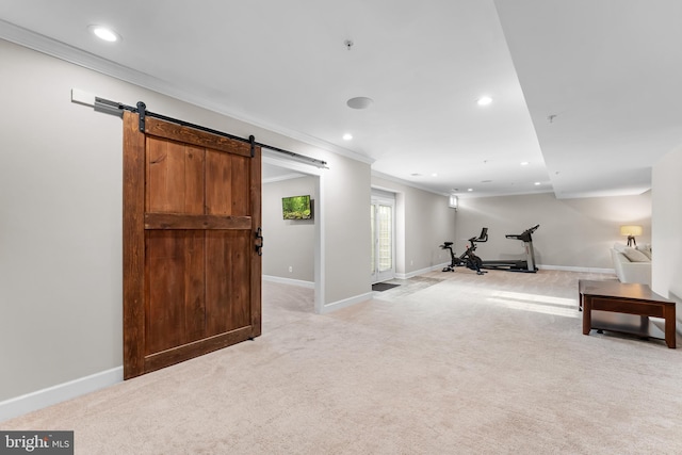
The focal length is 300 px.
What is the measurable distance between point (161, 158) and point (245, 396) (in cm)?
211

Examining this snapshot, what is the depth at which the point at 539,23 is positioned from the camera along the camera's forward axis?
1.50 meters

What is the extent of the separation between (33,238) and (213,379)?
1.63 m

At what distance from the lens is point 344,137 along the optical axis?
4195 mm

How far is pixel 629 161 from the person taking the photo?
15.2ft

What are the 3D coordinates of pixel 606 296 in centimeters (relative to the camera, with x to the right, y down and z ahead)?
(294, 77, 336)

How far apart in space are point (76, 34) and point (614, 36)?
327 centimetres

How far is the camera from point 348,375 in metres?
2.53

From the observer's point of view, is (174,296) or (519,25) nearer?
(519,25)

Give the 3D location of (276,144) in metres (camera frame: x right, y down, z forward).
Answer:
(-0.80, -1.03, 3.76)

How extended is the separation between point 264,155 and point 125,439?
285cm

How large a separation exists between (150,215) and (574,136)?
4424 millimetres

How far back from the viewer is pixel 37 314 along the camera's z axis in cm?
207

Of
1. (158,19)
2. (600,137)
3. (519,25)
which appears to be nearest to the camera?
(519,25)

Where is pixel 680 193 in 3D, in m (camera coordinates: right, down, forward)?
(4.16, -0.42, 3.72)

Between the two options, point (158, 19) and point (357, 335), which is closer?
point (158, 19)

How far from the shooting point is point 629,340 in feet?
10.9

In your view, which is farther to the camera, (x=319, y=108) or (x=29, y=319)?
(x=319, y=108)

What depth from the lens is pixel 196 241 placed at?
2947mm

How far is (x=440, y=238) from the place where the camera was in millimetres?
9750

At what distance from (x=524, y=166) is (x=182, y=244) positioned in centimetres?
610

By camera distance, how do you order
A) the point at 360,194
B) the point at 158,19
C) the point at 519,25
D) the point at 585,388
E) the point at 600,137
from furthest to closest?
1. the point at 360,194
2. the point at 600,137
3. the point at 585,388
4. the point at 158,19
5. the point at 519,25

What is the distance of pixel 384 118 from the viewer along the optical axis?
11.5 feet
